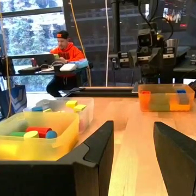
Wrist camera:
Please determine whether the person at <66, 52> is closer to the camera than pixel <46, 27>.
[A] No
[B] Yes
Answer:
[B] Yes
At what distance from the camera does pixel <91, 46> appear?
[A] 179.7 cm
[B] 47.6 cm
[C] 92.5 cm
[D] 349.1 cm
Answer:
[D] 349.1 cm
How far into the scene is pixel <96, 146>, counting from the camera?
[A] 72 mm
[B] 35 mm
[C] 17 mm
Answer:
[A] 72 mm
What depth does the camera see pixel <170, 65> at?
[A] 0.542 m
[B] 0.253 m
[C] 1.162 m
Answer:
[A] 0.542 m
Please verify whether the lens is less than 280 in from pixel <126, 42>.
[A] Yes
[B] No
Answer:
[A] Yes
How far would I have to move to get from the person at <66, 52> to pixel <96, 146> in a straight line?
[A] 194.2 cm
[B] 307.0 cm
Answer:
[B] 307.0 cm
